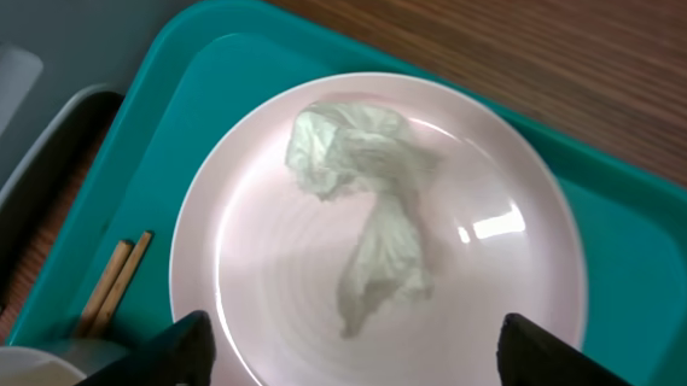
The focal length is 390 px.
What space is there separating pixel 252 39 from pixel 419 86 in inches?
4.04

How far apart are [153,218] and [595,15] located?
252mm

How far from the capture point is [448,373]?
17.7cm

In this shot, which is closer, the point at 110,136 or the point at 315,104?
the point at 315,104

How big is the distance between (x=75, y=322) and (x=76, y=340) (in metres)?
0.018

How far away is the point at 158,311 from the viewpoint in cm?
22.1

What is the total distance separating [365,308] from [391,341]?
0.020 m

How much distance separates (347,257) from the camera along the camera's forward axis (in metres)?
0.192

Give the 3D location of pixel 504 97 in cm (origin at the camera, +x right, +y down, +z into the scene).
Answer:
(7.8, -4.6, 18.7)

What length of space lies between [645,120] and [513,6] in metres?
0.081

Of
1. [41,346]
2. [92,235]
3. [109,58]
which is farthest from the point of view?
[92,235]

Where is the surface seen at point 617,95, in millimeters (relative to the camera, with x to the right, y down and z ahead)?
(127, -45, 175)

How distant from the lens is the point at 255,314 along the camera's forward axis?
0.659ft

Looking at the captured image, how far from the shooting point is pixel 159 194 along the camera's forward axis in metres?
0.225

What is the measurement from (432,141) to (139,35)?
0.167 m

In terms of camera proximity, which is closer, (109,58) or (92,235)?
(109,58)

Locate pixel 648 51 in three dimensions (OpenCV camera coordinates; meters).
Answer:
(0.140, -0.065, 0.174)

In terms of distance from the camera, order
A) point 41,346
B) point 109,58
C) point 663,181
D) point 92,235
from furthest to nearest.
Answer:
1. point 92,235
2. point 109,58
3. point 41,346
4. point 663,181

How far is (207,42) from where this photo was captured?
0.730 ft

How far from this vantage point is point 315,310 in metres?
0.196

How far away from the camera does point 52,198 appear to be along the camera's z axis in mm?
241

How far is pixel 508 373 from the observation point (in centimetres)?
8.8
